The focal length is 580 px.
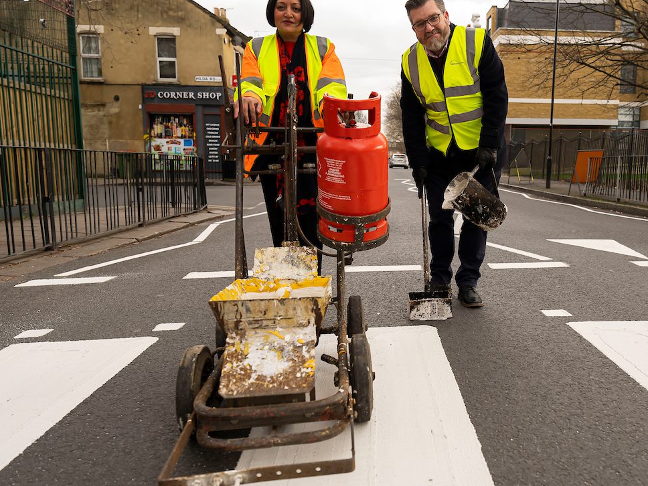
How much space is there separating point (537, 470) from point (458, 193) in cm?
222

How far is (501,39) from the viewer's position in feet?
142

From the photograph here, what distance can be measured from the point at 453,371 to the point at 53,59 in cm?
1154

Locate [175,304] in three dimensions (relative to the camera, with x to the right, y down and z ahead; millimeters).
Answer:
(-1197, 495, 4691)

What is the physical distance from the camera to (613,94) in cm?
4420

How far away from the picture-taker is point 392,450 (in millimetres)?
2265

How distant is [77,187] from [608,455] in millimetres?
8960

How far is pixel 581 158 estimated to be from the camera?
16772 millimetres

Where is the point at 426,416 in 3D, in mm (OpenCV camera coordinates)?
(450, 766, 2550)

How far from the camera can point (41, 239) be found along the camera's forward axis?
311 inches

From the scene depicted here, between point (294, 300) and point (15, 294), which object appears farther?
point (15, 294)

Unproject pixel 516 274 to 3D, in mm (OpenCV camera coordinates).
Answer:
(1837, 304, 5512)

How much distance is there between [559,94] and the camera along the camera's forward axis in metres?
43.9

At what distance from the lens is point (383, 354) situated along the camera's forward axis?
3337 mm

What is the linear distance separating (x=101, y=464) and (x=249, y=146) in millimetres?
1655

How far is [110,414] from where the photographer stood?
267 centimetres

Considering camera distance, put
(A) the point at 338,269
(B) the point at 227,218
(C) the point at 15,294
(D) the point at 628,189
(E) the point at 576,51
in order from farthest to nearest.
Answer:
1. (E) the point at 576,51
2. (D) the point at 628,189
3. (B) the point at 227,218
4. (C) the point at 15,294
5. (A) the point at 338,269

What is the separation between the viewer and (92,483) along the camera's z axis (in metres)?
2.10

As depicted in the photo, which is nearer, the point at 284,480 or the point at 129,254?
the point at 284,480

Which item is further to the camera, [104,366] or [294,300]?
[104,366]

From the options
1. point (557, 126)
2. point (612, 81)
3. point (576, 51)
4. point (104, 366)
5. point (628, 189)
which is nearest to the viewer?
point (104, 366)

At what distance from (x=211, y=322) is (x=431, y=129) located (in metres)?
2.15

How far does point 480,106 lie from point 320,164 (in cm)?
188
